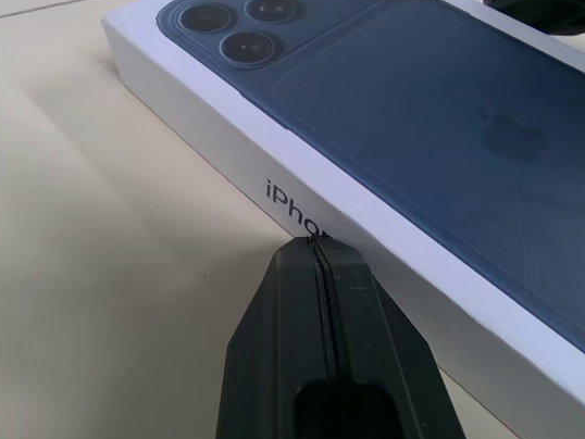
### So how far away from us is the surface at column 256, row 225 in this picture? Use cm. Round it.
11 cm or so.

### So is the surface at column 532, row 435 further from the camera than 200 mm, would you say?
No

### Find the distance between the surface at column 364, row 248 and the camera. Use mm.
86 mm from the camera.

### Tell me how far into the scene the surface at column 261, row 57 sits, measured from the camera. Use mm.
Roughly 109 mm from the viewpoint.

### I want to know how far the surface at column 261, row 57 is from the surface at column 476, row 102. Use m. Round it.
Somewhere around 0.06 m.

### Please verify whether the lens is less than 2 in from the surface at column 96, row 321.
No

